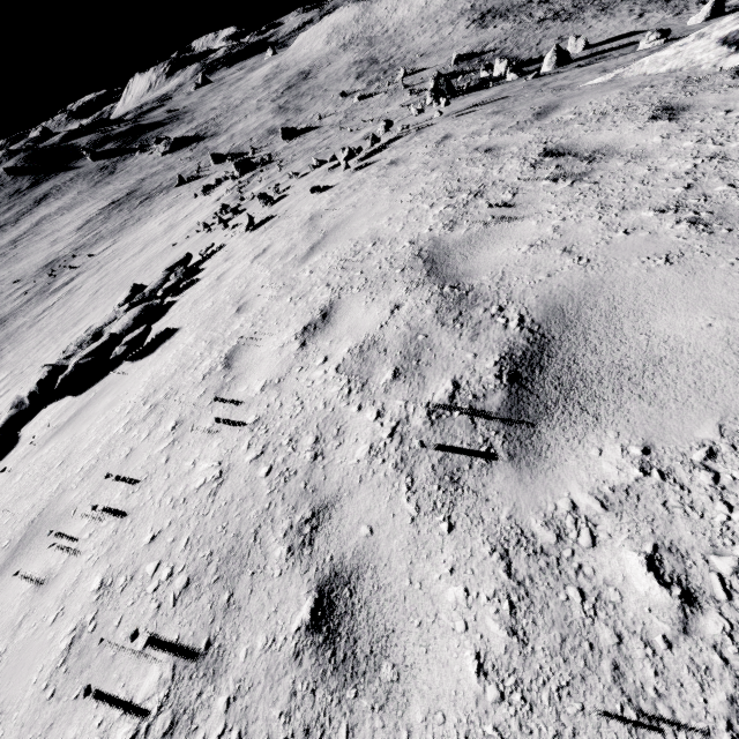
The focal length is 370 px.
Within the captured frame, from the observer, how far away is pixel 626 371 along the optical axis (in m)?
1.65

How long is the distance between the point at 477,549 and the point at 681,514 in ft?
2.17

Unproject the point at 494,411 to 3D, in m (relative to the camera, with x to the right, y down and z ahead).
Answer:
(0.61, 0.20, 1.79)

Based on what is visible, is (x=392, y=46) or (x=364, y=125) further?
(x=392, y=46)

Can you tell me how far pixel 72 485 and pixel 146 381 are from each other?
5.10 feet

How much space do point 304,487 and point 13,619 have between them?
2078mm

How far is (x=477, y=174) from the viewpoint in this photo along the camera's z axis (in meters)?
4.55

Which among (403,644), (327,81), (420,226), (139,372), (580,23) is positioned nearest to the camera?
(403,644)

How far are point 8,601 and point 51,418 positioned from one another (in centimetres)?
430

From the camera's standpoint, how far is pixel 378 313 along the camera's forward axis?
9.74ft

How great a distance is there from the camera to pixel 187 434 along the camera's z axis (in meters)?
2.92

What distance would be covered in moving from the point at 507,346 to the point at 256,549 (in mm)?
1679

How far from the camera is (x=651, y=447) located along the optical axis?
1.37 metres

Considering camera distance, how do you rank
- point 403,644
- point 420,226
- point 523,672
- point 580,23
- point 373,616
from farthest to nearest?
point 580,23
point 420,226
point 373,616
point 403,644
point 523,672

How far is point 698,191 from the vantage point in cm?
246

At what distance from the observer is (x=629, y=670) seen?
0.99 meters

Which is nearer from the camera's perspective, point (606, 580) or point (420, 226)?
point (606, 580)

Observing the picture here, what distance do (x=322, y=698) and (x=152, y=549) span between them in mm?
1373

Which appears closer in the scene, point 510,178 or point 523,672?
point 523,672

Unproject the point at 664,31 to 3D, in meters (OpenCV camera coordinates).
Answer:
(7.42, -8.49, 9.29)

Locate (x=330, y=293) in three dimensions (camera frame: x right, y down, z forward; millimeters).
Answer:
(-382, -748, 3652)

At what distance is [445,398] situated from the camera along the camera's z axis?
1987 mm

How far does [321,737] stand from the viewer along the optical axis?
3.82 feet
